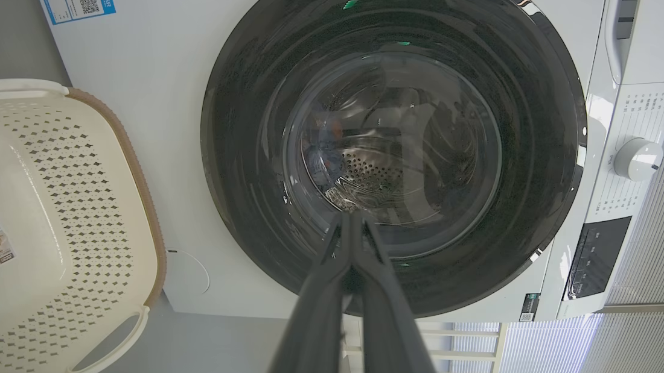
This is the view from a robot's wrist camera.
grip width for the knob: 0.053 metres
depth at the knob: 0.336 metres
